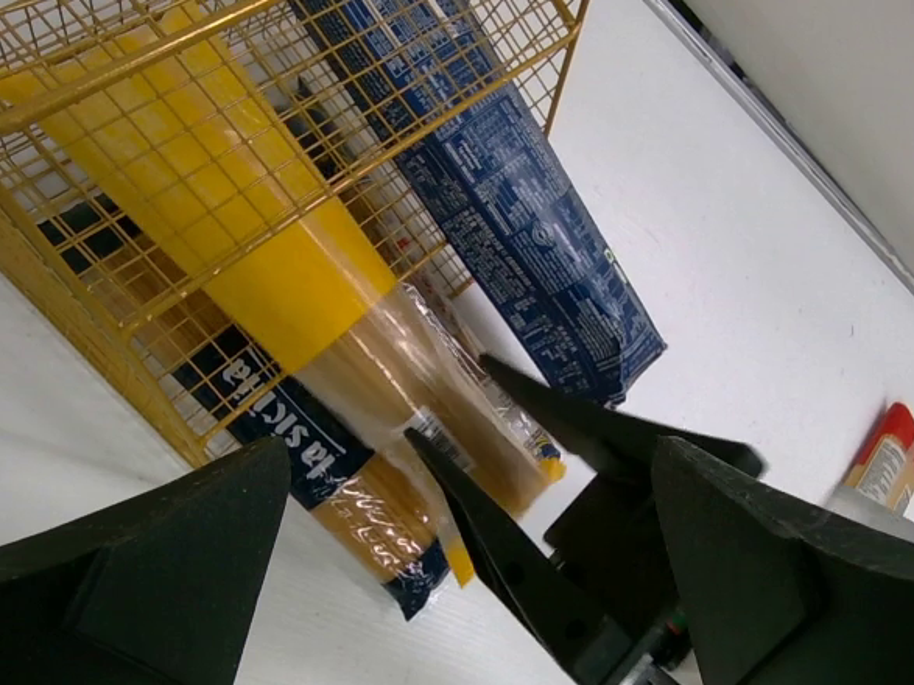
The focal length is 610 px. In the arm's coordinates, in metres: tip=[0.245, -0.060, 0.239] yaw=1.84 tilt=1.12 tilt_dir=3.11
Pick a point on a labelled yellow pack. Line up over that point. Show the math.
Labelled yellow pack: at (179, 140)
Spot straight below the gripper: (270, 464)
Offset right in the picture ≈ -0.063 m
Offset up in the picture ≈ 0.124 m
Picture right, in the arm's axes = (cos(yaw), sin(yaw)) = (cos(1.84), sin(1.84)) = (-0.266, 0.964)
Picture up, in the arm's axes = (-sin(yaw), cos(yaw)) = (-0.964, -0.266)
Move = offset right * picture right + offset up * picture up = -0.063 * (-0.266, 0.964) + 0.124 * (-0.964, -0.266) = (-0.103, -0.094) m
Target = tip + move = (0.245, -0.060) + (-0.103, -0.094) = (0.142, -0.154) m
Length of the move = sqrt((-0.103)^2 + (-0.094)^2) = 0.139 m
Lined up to begin with (within 0.02 m)? 0.139 >= 0.02, so no
